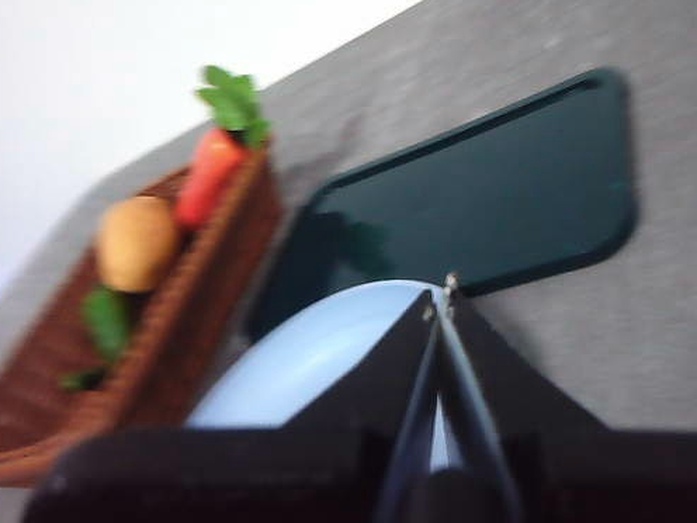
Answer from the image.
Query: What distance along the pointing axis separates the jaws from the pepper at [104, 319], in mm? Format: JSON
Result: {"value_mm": 277}
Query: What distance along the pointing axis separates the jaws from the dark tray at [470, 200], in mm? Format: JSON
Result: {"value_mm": 242}
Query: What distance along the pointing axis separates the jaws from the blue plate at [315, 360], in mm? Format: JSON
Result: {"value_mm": 174}
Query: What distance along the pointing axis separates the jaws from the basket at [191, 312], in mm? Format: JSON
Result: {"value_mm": 218}
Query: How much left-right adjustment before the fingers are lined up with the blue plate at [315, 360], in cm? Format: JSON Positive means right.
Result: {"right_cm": -6.8}
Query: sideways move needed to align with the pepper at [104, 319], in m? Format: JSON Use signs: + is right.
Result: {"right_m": -0.240}
